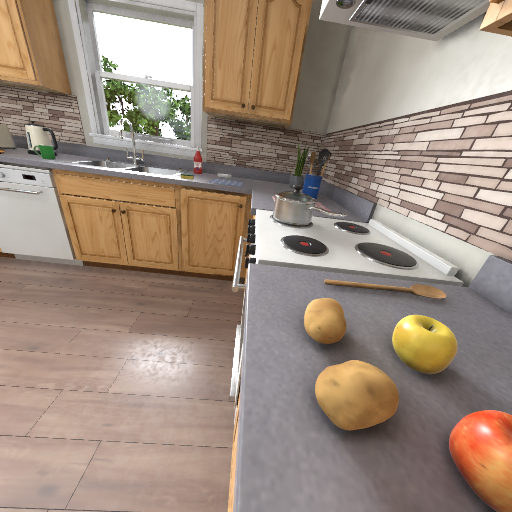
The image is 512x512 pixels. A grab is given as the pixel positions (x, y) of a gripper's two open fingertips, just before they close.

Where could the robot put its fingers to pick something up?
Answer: [[331, 364], [382, 438]]

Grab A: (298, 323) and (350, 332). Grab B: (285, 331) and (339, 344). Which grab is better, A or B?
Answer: A

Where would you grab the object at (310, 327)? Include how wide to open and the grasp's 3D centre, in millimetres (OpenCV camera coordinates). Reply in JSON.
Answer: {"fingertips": [[298, 312], [351, 335]], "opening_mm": 87, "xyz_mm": [111, 110, 348]}

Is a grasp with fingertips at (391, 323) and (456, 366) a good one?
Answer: Yes

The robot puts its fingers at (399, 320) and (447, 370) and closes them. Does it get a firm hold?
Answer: Yes

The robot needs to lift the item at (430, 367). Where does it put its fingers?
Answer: [[389, 323], [459, 365]]

